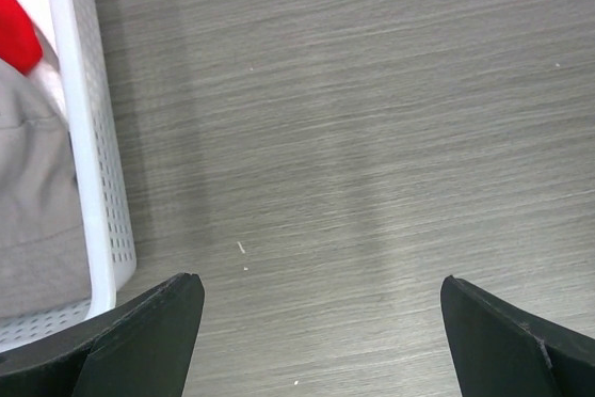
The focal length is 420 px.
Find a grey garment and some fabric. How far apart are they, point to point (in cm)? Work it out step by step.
Grey garment: pixel (36, 240), depth ≈ 28.4 cm
Fabric: pixel (13, 41), depth ≈ 26.0 cm
Difference in the image plane ≈ 12.6 cm
Depth difference = 28.4 − 26.0 = 2.4 cm
Straight-line distance = √(difference in the image plane² + depth difference²) = √(12.6² + 2.4²) = 12.8 cm
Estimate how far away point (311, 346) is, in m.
0.341
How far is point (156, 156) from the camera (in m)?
0.346
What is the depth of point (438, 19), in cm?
33.8
